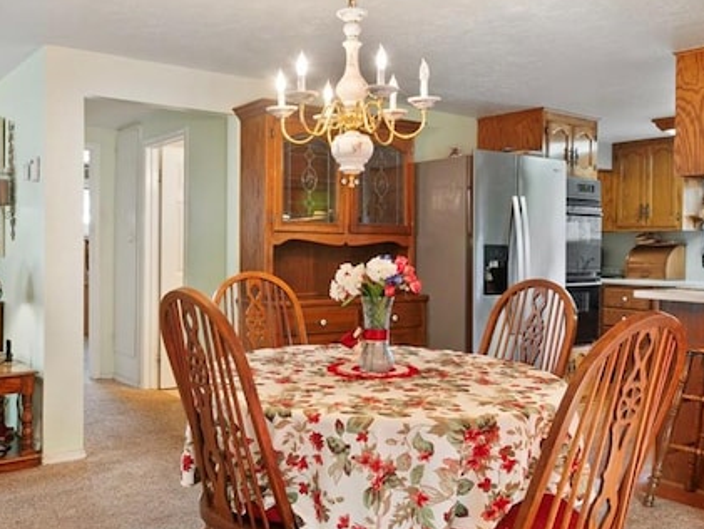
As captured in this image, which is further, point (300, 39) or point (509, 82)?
point (509, 82)

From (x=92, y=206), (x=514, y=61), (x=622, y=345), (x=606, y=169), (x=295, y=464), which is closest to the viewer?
(x=622, y=345)

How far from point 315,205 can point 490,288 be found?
48.4 inches

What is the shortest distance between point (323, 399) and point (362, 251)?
3.00 metres

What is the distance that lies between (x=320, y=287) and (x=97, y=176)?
89.8 inches

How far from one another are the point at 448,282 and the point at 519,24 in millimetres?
1726

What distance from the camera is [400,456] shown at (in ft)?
5.30

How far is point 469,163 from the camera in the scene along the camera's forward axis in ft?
14.3

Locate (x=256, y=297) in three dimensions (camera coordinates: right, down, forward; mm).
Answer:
(-409, 139, 2987)

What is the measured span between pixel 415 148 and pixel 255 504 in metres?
3.77

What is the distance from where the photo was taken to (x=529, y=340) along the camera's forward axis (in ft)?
9.15

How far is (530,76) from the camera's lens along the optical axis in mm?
4195

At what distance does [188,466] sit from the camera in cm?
206

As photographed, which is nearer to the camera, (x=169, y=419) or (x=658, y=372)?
(x=658, y=372)

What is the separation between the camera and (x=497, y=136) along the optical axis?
213 inches

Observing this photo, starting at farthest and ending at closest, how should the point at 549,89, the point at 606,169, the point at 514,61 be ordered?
the point at 606,169 > the point at 549,89 > the point at 514,61

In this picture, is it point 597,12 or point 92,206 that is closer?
point 597,12

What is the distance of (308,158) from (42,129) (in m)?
1.47

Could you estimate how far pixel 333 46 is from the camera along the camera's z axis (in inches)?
137

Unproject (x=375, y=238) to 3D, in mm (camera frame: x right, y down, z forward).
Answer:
(145, -164, 4443)

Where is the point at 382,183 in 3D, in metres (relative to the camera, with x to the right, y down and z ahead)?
(0.19, -0.52, 4.48)

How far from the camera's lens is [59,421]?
357 cm

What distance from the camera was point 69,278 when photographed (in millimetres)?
3569
